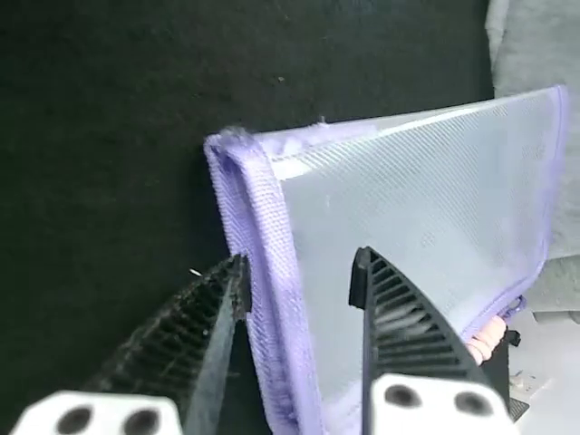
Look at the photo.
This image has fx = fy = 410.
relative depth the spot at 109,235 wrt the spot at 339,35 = -59 mm
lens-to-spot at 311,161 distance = 161 mm
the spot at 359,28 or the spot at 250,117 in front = the spot at 250,117
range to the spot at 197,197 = 142 mm
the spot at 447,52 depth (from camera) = 235 mm
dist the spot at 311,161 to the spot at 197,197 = 47 mm
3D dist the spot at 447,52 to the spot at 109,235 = 207 mm
